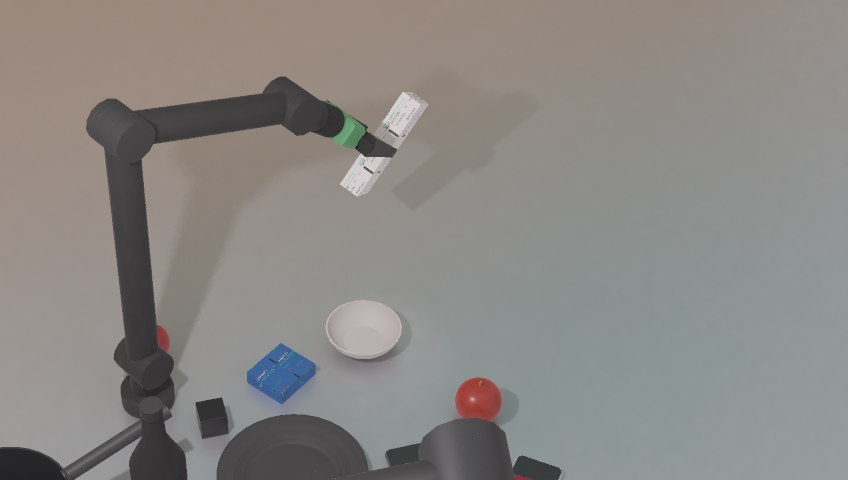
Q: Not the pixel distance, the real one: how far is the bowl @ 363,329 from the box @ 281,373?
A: 0.18 metres.
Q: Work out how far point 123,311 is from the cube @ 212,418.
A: 0.22 metres.
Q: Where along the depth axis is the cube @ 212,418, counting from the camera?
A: 2.30 metres.
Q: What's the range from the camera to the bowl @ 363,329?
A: 2.50 metres.
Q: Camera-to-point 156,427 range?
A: 1.99 metres.
